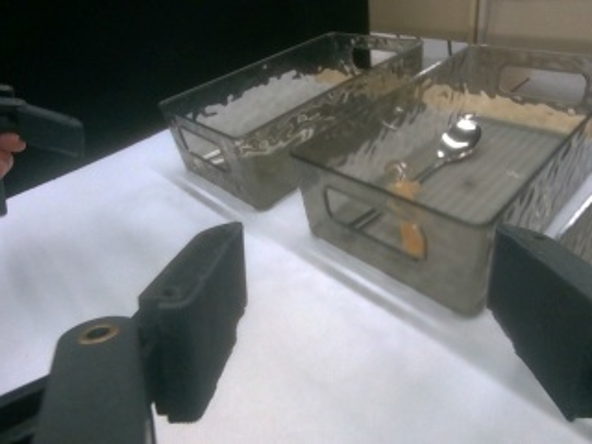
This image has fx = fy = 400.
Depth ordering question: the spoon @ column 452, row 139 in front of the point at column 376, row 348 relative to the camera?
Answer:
no
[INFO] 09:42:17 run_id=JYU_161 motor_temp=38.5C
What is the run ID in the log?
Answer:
It's JYU_161
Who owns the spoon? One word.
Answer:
Unknown
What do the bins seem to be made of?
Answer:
They seem to be made of see-through grey plastic.
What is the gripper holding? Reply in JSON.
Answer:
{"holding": null}
